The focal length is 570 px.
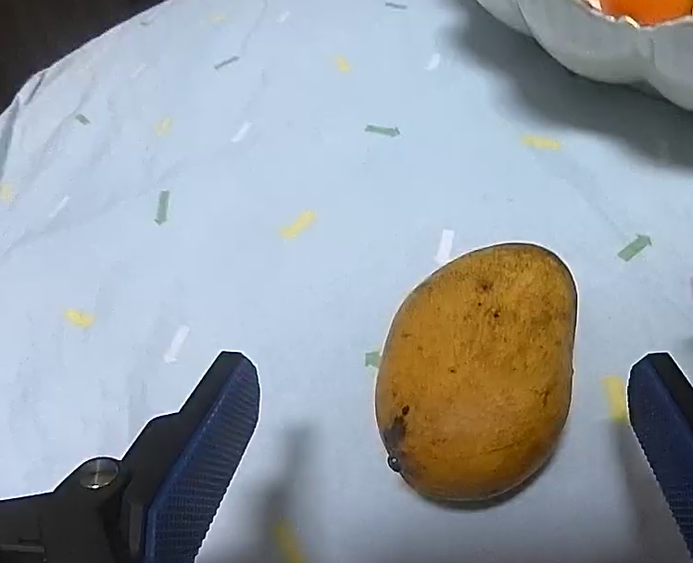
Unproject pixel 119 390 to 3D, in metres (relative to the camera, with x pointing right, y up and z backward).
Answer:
(-0.076, -0.037, -0.177)

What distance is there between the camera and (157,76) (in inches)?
11.93

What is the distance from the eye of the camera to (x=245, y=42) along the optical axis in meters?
0.307

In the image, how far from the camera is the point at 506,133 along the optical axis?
0.216 metres

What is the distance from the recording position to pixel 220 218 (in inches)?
8.57

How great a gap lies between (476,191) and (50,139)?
237 millimetres

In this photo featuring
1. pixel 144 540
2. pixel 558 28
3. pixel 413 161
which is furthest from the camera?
pixel 413 161

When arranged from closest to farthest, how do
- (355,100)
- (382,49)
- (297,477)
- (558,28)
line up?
(297,477)
(558,28)
(355,100)
(382,49)

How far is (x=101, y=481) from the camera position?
8.0cm

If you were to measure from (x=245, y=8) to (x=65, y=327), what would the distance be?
0.240 metres

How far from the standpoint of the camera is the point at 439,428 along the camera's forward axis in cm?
11.7

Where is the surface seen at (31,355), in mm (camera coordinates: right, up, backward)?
(-121, -31, -193)

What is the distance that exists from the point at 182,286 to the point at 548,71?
0.600 feet

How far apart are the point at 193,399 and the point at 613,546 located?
10.2cm

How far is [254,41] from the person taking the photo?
305mm

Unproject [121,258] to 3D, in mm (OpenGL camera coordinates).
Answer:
(-90, 7, -215)

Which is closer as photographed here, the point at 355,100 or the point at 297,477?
the point at 297,477

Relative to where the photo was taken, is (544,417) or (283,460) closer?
(544,417)

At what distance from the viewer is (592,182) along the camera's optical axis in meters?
0.190

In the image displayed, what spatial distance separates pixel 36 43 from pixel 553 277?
60.7cm

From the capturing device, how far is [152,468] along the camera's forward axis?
0.276 ft

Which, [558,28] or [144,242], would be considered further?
[144,242]

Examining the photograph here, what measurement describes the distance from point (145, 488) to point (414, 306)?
3.32 inches
